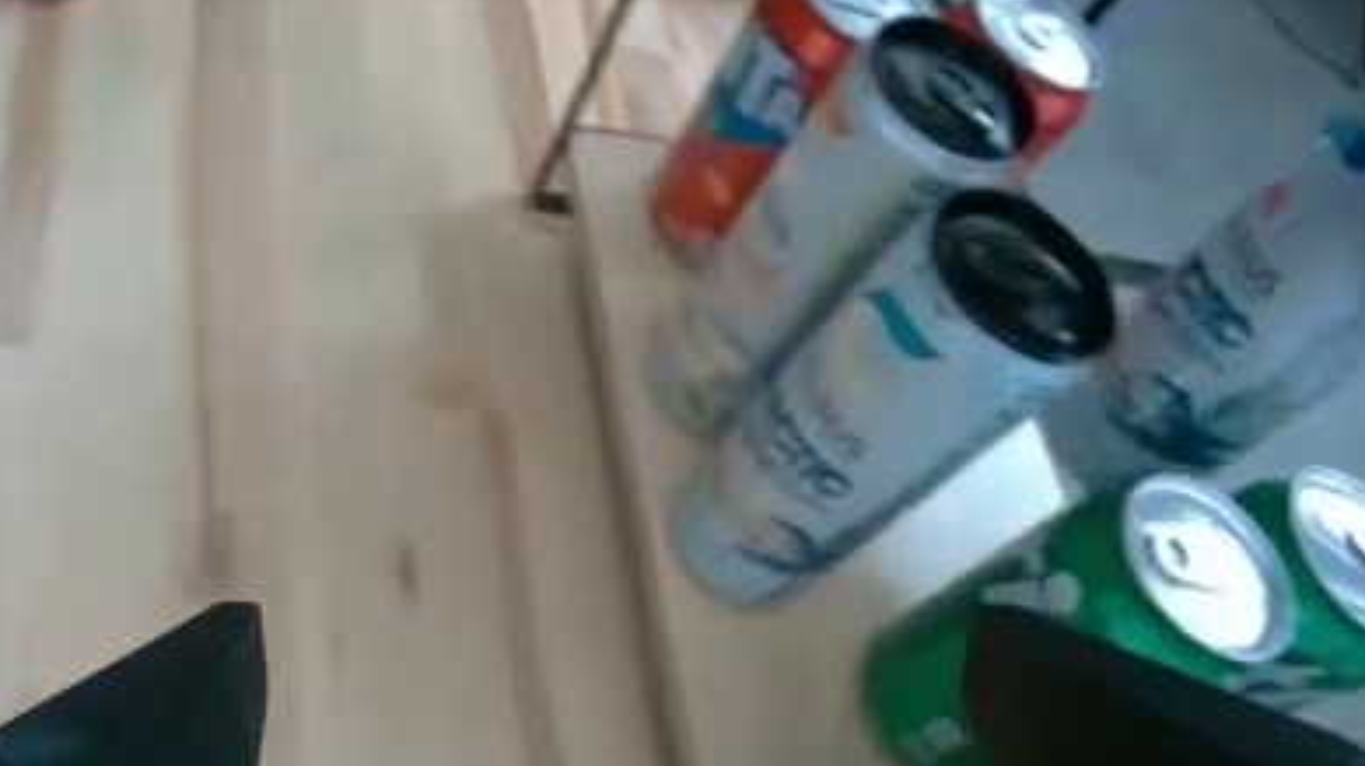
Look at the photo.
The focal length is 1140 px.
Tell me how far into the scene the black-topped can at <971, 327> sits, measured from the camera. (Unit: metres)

0.268

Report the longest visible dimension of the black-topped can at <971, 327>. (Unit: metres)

0.155

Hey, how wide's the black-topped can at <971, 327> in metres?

0.052

